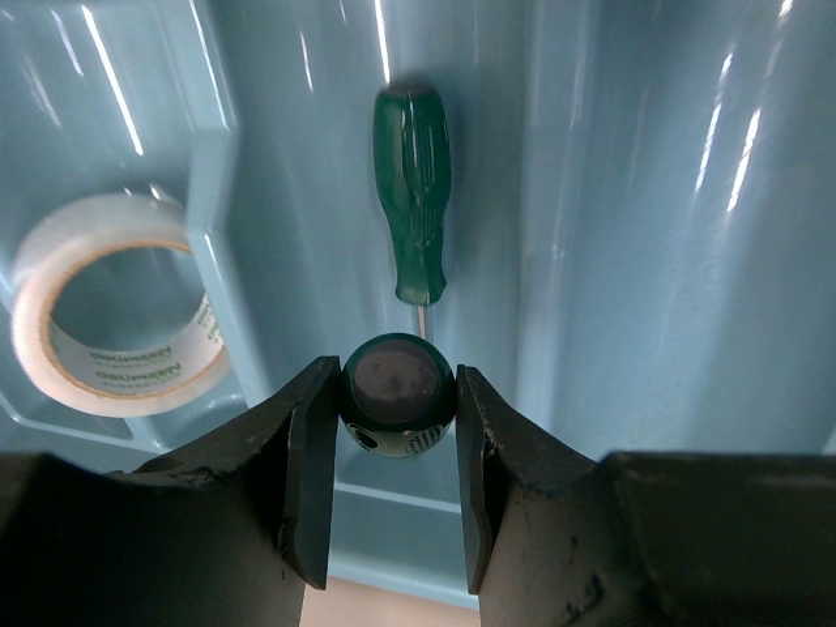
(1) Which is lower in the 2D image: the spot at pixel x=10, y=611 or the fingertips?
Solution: The spot at pixel x=10, y=611.
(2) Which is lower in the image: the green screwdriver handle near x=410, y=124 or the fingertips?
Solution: The fingertips.
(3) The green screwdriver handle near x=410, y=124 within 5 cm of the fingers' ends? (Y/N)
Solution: N.
